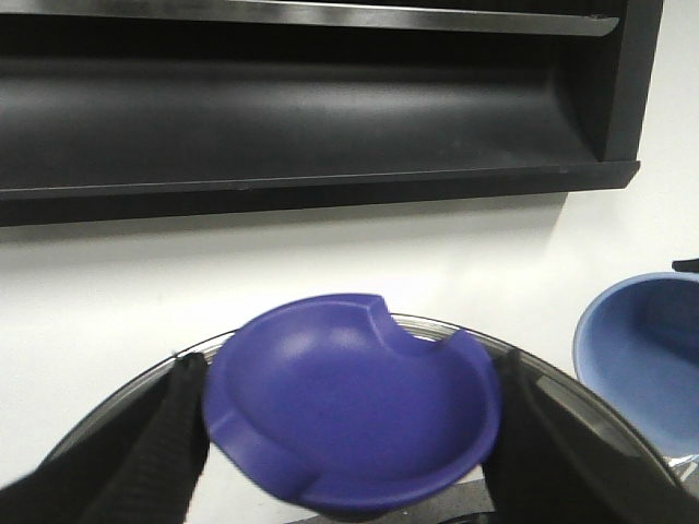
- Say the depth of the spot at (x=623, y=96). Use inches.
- Looks like 16.5 inches.
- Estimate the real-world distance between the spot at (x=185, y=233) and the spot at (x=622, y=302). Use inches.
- Looks like 11.8 inches.
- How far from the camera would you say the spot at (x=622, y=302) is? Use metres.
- I'd say 0.279 metres.
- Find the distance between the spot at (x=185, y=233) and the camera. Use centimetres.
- Somewhere near 41.0 centimetres.
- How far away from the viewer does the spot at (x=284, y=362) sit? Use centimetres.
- Close to 11.3 centimetres.
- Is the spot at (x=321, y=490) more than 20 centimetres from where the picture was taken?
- no
